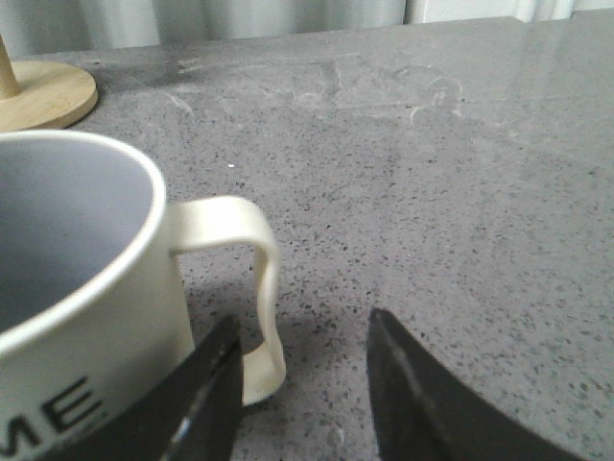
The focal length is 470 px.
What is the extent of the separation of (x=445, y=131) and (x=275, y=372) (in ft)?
0.761

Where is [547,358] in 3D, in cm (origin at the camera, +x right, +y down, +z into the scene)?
(9.3, 5.3, 18.3)

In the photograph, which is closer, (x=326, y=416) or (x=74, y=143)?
(x=74, y=143)

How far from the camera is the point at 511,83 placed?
393 millimetres

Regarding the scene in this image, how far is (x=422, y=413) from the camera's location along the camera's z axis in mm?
72

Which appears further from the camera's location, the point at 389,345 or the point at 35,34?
the point at 35,34

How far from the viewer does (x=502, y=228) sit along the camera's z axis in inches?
9.65

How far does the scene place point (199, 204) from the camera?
0.392 ft

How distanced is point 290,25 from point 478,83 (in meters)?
0.222

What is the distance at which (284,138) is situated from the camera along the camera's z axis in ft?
1.050

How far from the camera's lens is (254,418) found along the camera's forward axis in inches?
6.46

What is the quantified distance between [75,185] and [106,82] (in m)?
0.300

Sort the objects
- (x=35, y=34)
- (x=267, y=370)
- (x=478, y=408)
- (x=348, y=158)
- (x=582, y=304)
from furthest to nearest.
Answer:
(x=35, y=34), (x=348, y=158), (x=582, y=304), (x=267, y=370), (x=478, y=408)

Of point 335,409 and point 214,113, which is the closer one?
point 335,409

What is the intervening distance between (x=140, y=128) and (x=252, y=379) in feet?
0.755

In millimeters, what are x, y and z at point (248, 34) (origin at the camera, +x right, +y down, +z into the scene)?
(-59, -198, 508)

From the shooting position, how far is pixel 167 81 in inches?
15.65

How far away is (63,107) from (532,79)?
1.203 ft

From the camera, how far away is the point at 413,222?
0.249 metres

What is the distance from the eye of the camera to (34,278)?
0.147 metres

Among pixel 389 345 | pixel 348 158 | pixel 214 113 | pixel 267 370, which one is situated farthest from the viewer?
pixel 214 113

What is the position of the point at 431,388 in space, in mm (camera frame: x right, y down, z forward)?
(21, 28, 79)

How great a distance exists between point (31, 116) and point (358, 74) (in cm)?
25.2
